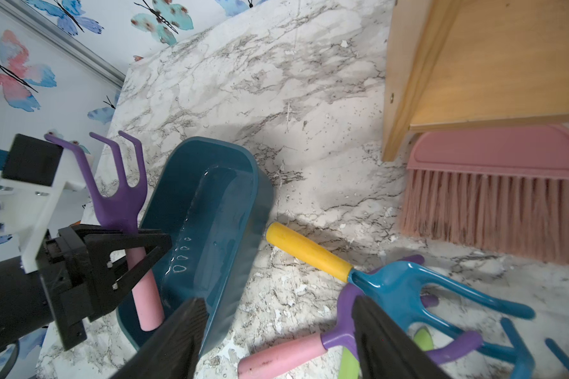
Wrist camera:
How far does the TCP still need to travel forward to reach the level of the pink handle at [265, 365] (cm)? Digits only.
5.8
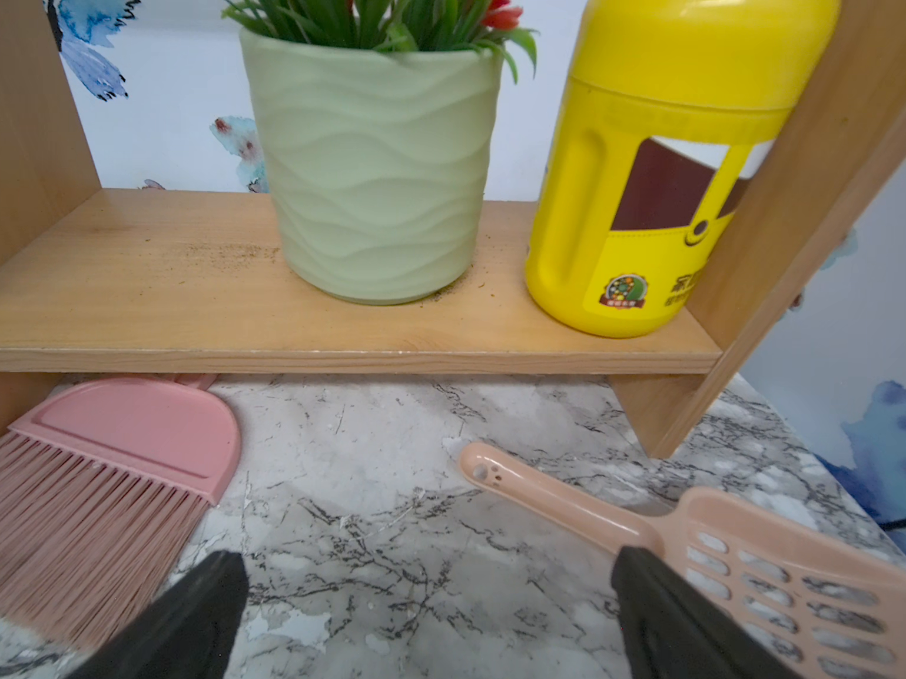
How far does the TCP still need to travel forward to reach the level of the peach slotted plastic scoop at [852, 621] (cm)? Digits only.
3.8
